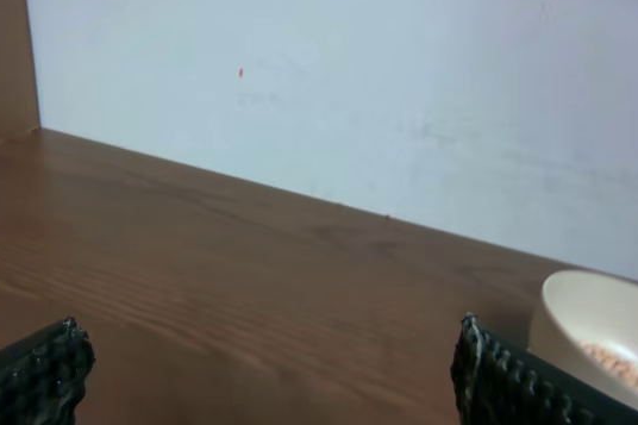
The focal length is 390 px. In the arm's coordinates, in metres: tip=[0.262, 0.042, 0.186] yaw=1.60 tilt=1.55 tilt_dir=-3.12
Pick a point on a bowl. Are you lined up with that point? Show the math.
Bowl: at (594, 311)
Going straight down, the gripper lands: below the picture
Offset right in the picture ≈ 0.320 m
Offset up in the picture ≈ 0.201 m
Picture right, in the arm's axes = (cos(yaw), sin(yaw)) = (cos(1.60), sin(1.60)) = (-0.029, 1.000)
Picture up, in the arm's axes = (-sin(yaw), cos(yaw)) = (-1.000, -0.029)
Move = offset right × picture right + offset up × picture up = 0.320 × (-0.029, 1.000) + 0.201 × (-1.000, -0.029) = (-0.210, 0.314) m
New position = tip + move = (0.262, 0.042) + (-0.210, 0.314) = (0.052, 0.356) m
Length of the move = √((-0.210)² + 0.314²) = 0.378 m
Lined up (within 0.02 m)? 0.378 ≥ 0.02, so no
